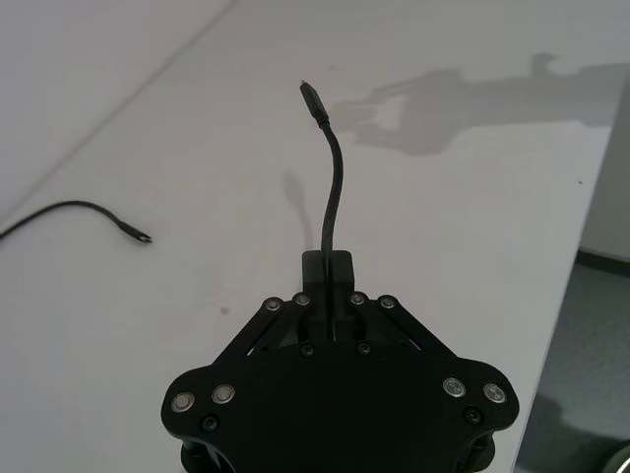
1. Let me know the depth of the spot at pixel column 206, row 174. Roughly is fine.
35 cm.
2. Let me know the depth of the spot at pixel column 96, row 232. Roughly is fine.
33 cm.
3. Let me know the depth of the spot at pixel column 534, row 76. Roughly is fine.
33 cm.
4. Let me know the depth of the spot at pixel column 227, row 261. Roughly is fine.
29 cm.
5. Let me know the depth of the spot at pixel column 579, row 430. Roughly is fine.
72 cm.
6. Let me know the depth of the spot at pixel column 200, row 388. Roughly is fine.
10 cm.
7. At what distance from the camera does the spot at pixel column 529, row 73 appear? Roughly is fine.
33 cm.
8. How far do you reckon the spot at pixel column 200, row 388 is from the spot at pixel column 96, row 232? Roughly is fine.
29 cm.
